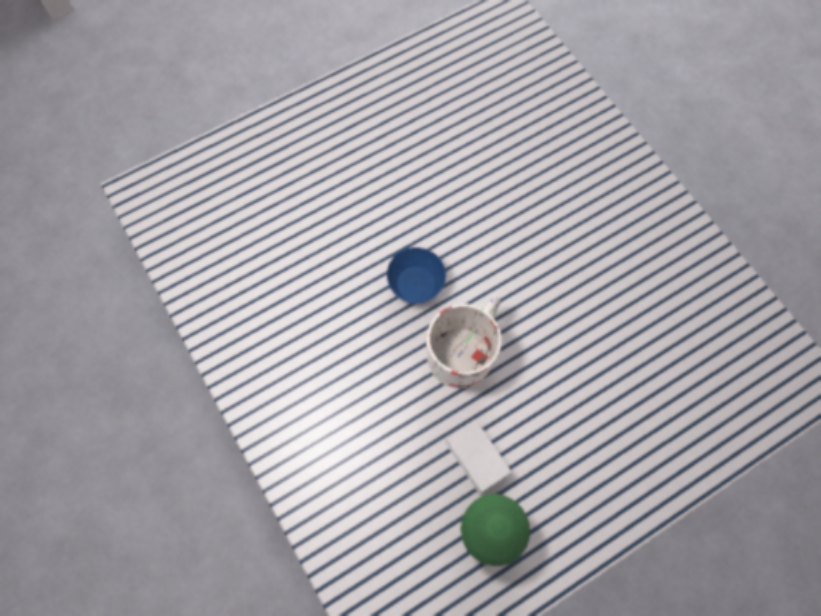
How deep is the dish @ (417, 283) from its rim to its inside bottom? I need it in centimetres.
3.0 cm

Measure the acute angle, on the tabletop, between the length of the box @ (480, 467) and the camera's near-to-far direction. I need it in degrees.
34 degrees

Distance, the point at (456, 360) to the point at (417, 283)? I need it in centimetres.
11.1 cm

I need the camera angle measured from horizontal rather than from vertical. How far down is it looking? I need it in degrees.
69 degrees

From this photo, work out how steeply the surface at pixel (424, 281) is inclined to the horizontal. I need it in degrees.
1 degree

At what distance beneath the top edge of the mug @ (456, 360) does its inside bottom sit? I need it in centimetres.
7.2 cm

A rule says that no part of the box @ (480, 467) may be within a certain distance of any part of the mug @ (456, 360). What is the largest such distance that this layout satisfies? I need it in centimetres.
4.2 cm

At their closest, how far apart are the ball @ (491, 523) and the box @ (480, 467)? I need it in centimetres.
0.7 cm

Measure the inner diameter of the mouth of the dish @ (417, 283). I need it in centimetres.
7.2 cm

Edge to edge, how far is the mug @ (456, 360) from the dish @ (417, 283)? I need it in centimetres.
3.2 cm

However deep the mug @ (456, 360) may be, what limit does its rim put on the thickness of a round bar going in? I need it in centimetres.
7.8 cm

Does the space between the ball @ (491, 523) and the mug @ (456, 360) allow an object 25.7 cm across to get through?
no

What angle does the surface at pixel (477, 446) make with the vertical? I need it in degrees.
90 degrees

